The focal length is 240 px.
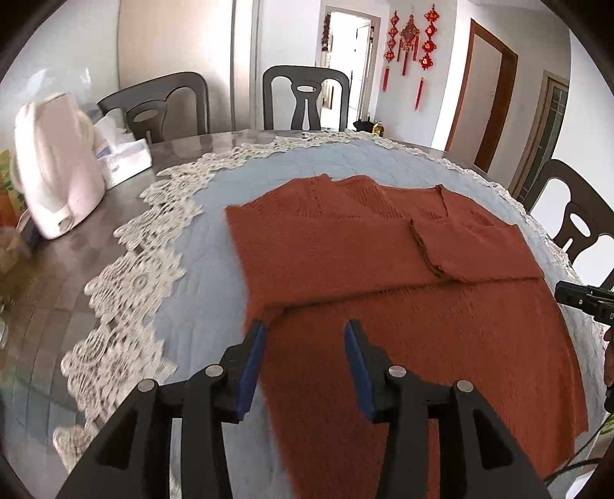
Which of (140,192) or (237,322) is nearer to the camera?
(237,322)

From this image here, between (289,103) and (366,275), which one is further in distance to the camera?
(289,103)

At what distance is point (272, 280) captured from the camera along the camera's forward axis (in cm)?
15.3

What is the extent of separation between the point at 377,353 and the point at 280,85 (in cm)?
118.6

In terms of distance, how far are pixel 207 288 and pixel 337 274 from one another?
0.10 metres

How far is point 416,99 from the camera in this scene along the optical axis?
189.4 cm

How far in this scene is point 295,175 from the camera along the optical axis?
294 millimetres

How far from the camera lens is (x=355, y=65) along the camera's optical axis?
2.65 metres

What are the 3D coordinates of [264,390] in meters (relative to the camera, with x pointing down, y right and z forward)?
(0.067, -0.021, 0.112)

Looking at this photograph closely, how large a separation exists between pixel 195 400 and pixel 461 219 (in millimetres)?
310

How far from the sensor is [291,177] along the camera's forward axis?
11.43 inches

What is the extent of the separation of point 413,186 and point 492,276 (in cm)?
18.3

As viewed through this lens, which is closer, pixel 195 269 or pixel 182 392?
pixel 182 392

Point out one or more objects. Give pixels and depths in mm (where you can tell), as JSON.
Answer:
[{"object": "rust-orange knitted sweater", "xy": [384, 292], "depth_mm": 163}, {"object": "white tissue pack", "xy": [123, 154], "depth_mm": 275}, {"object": "pale pink kettle", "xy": [58, 180]}, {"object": "light blue quilted cloth", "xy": [200, 307], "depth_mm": 154}]

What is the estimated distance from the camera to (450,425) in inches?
2.06

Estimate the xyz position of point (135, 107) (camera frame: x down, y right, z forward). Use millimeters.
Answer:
(-453, -489, 439)

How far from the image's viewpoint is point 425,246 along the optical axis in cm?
20.1

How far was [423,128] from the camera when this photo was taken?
76.83 inches
